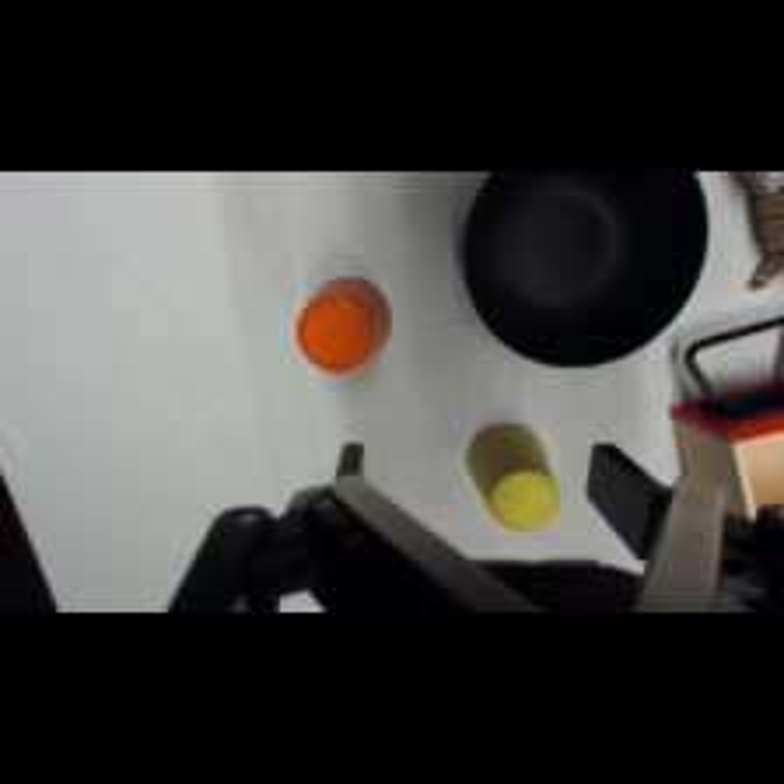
[request] Pushing the orange cup seen at [348, 323] over toward the yellow cup seen at [509, 467]: left or right, camera view?
A: right B: left
[reply] A: right
[request] If this photo were mirrored by mistake, on which side of the orange cup seen at [348, 323] would the yellow cup seen at [509, 467] appear, right or left?
A: right B: left
[reply] B: left
